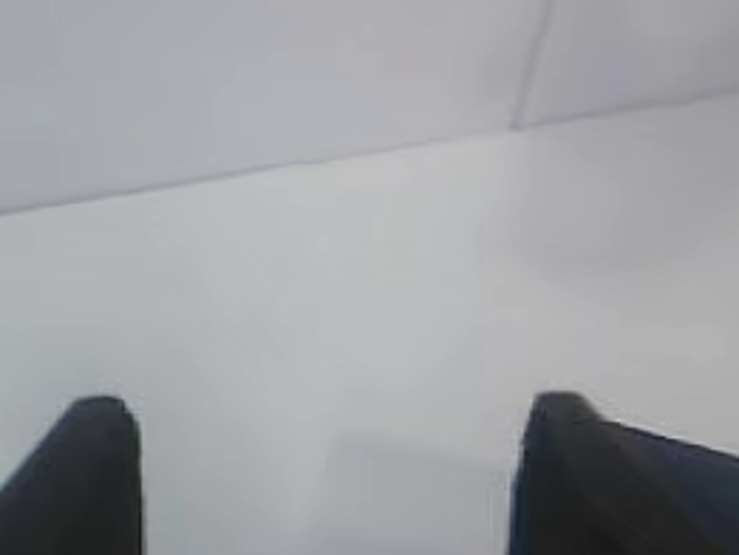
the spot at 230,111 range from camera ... 23.4 inches.
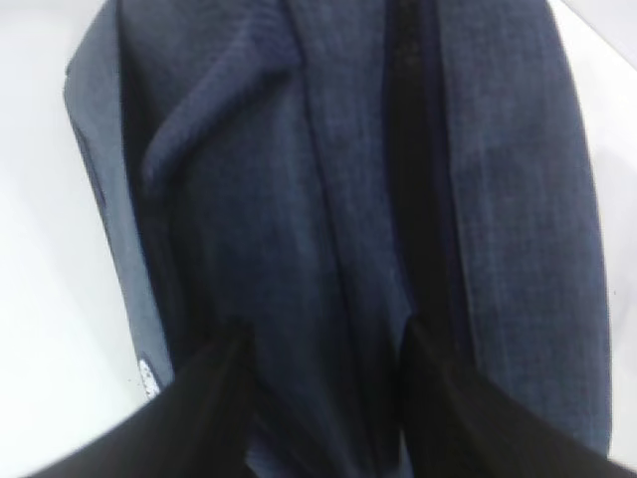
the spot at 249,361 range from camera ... 4.2 inches.
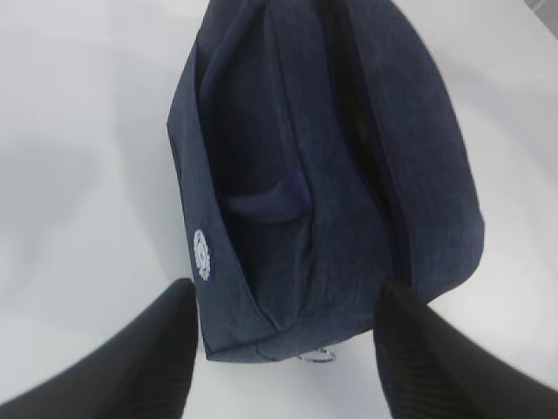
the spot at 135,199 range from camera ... 13.3 inches.
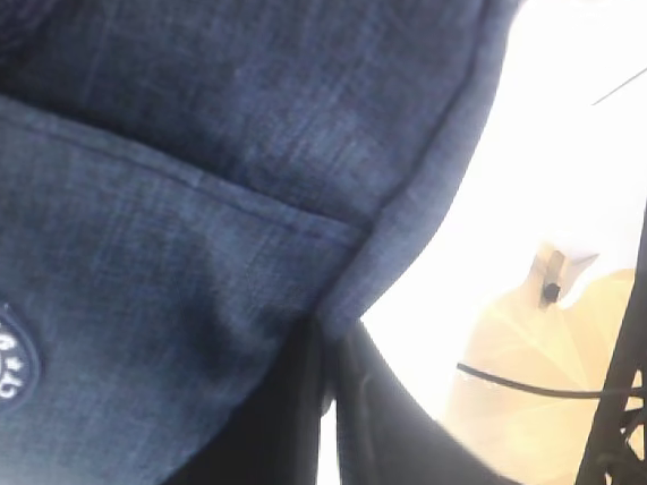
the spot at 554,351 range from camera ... 51.5 inches.
